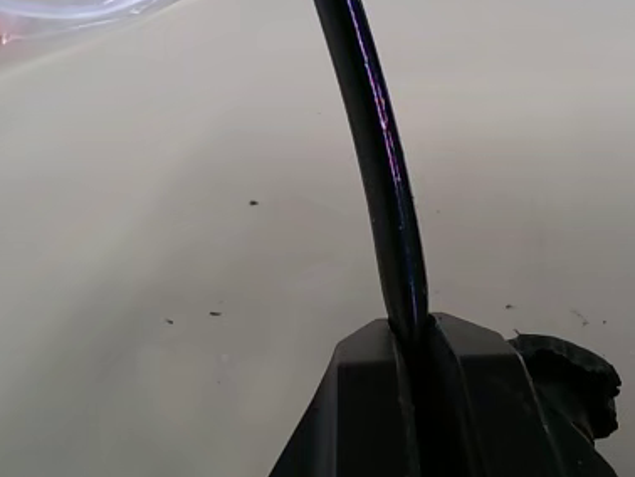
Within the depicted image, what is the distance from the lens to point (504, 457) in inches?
2.42

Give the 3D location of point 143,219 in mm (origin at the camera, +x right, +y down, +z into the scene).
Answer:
(-71, -7, 277)

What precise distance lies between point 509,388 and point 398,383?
0.039 feet

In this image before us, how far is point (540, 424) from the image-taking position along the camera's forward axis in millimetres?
65

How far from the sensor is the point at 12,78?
16.97 inches

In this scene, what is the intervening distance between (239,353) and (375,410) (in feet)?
0.467

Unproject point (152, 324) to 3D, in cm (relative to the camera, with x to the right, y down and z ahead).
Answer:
(-5.5, 2.9, 22.1)

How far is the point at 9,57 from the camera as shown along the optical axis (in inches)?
17.78

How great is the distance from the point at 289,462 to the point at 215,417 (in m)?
0.121

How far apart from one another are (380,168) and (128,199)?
218 millimetres

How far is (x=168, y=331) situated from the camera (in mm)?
218

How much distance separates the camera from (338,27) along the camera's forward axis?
9.3 cm

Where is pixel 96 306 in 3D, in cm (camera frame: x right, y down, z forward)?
(-7.6, 2.4, 23.3)

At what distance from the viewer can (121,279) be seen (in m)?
0.245

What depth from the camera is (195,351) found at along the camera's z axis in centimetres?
20.9

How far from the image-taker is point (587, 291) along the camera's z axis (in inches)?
8.67
